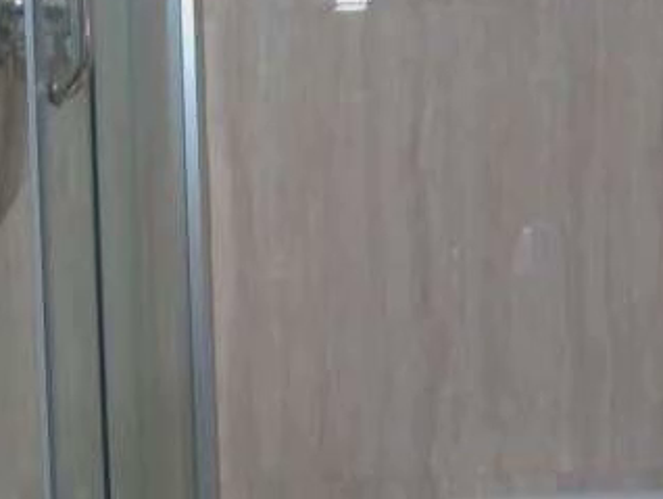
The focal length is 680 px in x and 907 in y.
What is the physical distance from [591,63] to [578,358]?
0.361m

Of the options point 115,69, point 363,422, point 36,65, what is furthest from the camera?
point 363,422

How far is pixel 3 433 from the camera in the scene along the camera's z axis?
117.2 centimetres

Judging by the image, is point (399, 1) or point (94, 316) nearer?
point (94, 316)

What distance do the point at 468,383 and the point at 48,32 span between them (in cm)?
73.9

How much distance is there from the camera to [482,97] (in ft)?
3.744

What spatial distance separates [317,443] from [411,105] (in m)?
0.454

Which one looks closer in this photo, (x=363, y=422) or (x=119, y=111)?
(x=119, y=111)

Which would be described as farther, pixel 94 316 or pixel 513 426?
pixel 513 426

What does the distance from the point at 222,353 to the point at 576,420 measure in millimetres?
606

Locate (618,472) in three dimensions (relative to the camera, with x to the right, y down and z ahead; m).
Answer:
(0.478, 0.280, 1.105)

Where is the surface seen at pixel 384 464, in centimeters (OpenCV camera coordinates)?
(8.9, 27.5, 113.1)

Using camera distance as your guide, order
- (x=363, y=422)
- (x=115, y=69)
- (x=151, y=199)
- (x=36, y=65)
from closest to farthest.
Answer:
(x=36, y=65) → (x=115, y=69) → (x=151, y=199) → (x=363, y=422)

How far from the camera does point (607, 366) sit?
1113mm

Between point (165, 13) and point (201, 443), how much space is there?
0.536 metres

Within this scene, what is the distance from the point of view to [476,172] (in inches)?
44.79

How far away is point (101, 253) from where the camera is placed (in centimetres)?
81.5

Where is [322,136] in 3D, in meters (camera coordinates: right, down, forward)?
(-0.018, -0.139, 1.160)

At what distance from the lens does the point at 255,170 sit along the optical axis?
3.830 ft

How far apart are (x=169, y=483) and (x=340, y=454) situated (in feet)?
0.957

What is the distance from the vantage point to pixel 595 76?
1.128 meters

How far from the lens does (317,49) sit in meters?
1.171

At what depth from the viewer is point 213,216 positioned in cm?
117.0
